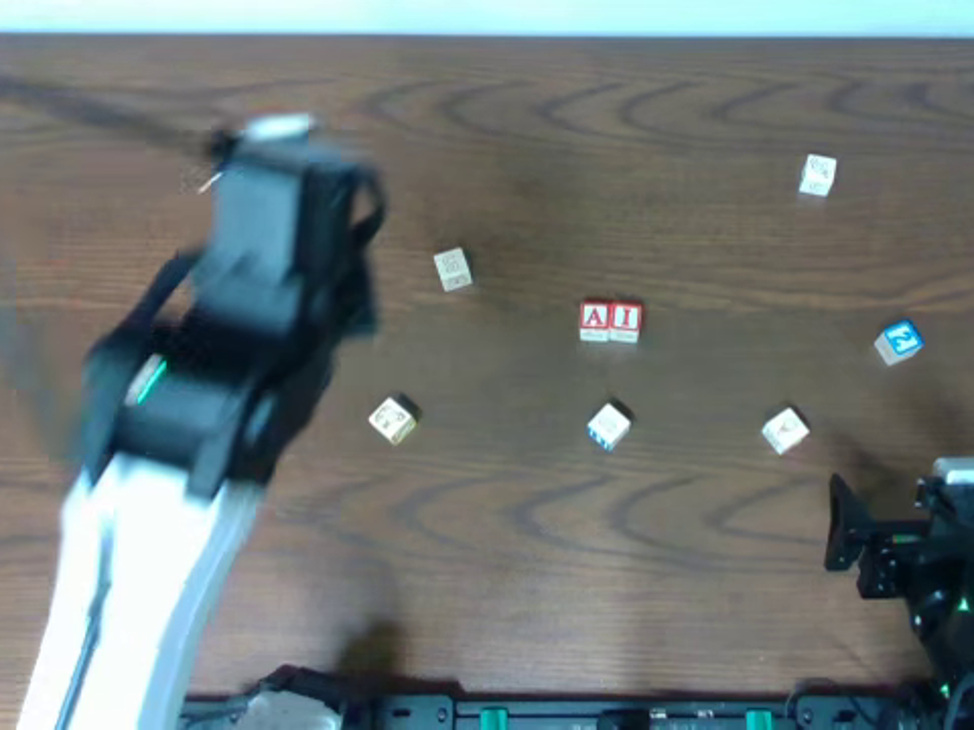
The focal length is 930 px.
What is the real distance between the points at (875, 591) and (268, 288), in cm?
52.6
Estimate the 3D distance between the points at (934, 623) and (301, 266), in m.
0.517
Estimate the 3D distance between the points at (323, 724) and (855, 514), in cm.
42.2
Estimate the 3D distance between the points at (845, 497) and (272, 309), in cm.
48.8
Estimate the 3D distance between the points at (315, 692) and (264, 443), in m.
0.354
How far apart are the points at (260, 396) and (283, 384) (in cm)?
1.1
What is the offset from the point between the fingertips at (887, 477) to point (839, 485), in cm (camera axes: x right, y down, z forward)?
-5.0, 0.3, -3.1
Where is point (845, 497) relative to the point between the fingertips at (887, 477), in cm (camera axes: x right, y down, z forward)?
-5.0, 1.0, -5.2
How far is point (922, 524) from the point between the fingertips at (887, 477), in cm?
8.5
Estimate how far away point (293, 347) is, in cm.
43.6
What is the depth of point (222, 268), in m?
0.429
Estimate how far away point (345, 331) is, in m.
0.574
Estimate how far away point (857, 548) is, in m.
0.727
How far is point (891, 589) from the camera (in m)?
0.735
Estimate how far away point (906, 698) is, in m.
0.719
